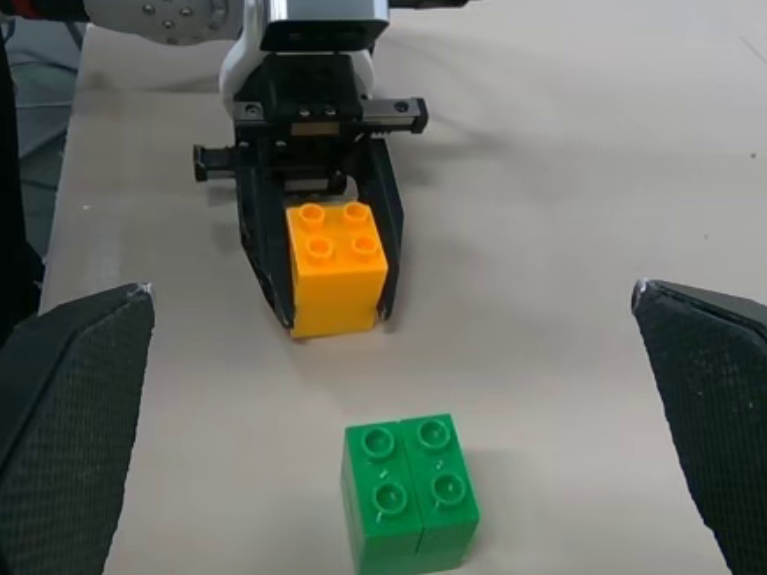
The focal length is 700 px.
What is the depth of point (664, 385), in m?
0.093
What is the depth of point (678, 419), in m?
0.089
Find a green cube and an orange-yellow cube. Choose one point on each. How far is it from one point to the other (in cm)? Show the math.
Green cube: pixel (414, 516), depth ≈ 17.8 cm
Orange-yellow cube: pixel (340, 268), depth ≈ 23.1 cm
Difference across the image ≈ 6.4 cm
Depth difference = 23.1 − 17.8 = 5.3 cm
Total distance = √(difference across the image² + depth difference²) = √(6.4² + 5.3²) = 8.3 cm
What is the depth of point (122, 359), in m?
0.087
